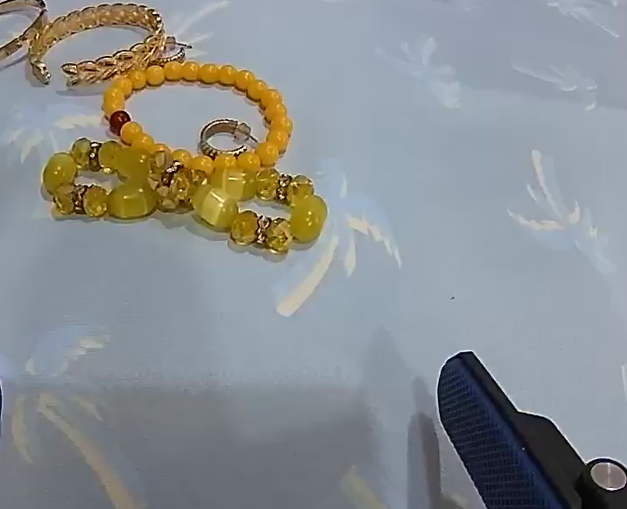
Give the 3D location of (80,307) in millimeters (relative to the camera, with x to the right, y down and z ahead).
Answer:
(-60, 15, 132)

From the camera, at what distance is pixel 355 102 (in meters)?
0.200

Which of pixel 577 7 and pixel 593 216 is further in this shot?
pixel 577 7

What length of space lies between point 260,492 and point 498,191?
0.127 metres

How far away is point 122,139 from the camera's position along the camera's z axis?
16.9 centimetres

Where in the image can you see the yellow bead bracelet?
[200, 115]

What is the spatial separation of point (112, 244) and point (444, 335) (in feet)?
0.313

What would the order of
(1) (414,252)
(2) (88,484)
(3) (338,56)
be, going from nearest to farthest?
(2) (88,484) < (1) (414,252) < (3) (338,56)

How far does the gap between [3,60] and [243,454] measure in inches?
7.30

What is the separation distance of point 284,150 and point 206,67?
5.1 cm

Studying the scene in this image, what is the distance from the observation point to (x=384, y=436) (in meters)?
0.124

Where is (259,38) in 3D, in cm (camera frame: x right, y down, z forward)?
(-2.1, -9.1, 21.8)

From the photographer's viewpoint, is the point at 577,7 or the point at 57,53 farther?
the point at 577,7

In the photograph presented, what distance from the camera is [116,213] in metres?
0.151

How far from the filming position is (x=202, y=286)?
0.142 m

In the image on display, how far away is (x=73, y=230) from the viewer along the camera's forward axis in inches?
5.78

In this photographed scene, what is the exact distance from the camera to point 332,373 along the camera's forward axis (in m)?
0.132

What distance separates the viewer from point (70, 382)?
0.393 ft
